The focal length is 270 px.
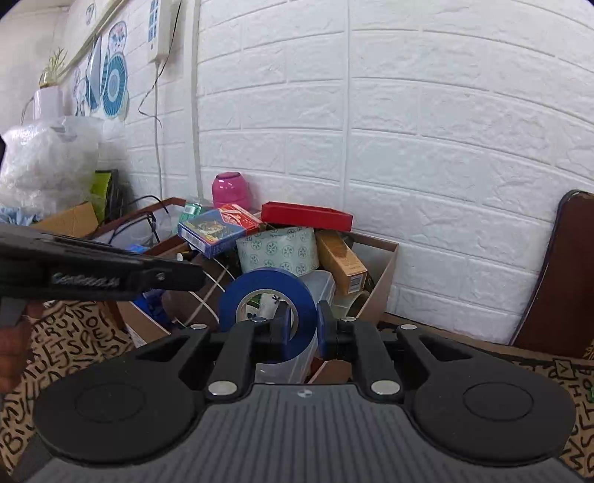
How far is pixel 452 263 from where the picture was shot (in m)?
0.362

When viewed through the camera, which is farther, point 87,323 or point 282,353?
point 87,323

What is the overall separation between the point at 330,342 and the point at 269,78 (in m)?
0.435

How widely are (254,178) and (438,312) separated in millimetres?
387

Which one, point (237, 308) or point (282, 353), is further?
point (237, 308)

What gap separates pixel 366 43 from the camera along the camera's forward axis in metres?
0.307

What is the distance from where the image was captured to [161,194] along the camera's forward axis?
2.133 feet

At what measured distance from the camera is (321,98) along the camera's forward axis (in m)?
0.372

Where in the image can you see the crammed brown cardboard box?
(386, 260)

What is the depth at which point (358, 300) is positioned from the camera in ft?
0.942

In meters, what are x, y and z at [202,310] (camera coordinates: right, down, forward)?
(-0.092, 0.063, 0.231)

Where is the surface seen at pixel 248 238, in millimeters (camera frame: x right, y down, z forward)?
(-60, -2, 292)

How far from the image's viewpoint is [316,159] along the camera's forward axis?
0.413 m

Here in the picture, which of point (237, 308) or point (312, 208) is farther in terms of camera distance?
point (312, 208)

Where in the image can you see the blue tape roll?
(267, 297)

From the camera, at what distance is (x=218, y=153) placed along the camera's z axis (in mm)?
508

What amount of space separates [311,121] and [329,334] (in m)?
0.369

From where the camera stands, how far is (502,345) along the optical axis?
323 mm

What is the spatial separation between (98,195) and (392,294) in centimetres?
84.6
